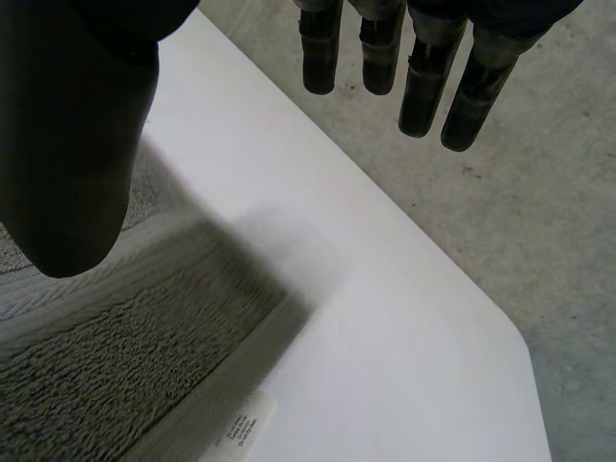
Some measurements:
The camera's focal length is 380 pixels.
does point (133,435) sit closer to the lens than point (614,331) does
Return a boolean. True
Give the pixel coordinates of the small white label. (241,428)
How far would I have to move to get from point (546,386) to point (524,425) in a straight line? Report lengths in cm. Roughly is fine. Leave out the unit. 26
